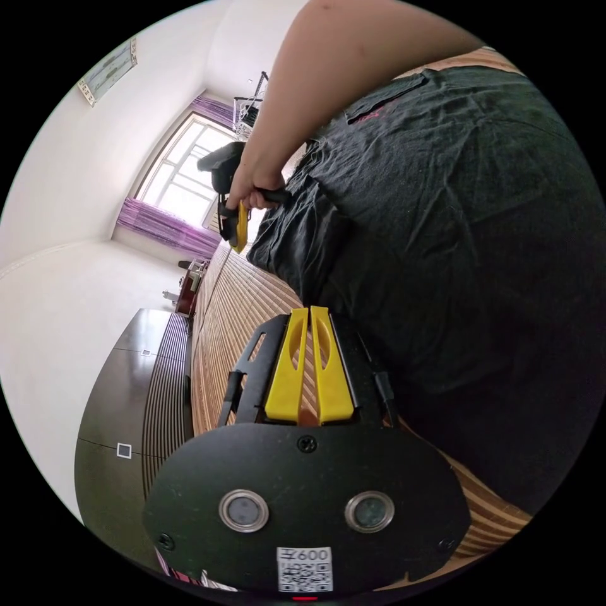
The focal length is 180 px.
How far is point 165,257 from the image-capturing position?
405.1 cm

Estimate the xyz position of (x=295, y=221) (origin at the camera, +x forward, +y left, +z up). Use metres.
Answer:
(0.366, 0.025, 0.195)

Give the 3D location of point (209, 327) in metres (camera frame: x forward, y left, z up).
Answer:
(0.742, 0.441, -0.083)

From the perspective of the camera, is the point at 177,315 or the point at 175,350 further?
the point at 177,315

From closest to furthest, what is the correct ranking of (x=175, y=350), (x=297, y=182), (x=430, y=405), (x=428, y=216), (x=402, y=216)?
(x=430, y=405)
(x=428, y=216)
(x=402, y=216)
(x=297, y=182)
(x=175, y=350)

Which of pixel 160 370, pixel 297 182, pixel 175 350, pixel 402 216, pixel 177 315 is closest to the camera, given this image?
pixel 402 216

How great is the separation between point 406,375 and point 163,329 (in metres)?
2.432

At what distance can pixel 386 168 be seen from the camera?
0.674 feet

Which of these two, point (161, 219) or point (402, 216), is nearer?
point (402, 216)

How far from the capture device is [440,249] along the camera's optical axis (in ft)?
0.438

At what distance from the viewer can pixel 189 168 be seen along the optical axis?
11.530 feet

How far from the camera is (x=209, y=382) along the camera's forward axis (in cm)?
54.3

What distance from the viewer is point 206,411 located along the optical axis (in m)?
0.507

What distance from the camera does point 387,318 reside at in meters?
0.166

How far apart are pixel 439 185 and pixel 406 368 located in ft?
0.663

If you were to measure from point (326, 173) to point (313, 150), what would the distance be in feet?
0.816

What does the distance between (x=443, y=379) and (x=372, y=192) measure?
25.4 centimetres

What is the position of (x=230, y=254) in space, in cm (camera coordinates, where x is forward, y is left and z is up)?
(84.4, 39.0, 28.5)

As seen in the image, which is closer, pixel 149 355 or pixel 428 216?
pixel 428 216

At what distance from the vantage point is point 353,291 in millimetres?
207

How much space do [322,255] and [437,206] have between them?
16.2cm

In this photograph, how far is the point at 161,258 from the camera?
13.134 ft

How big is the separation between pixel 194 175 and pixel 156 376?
5455 mm
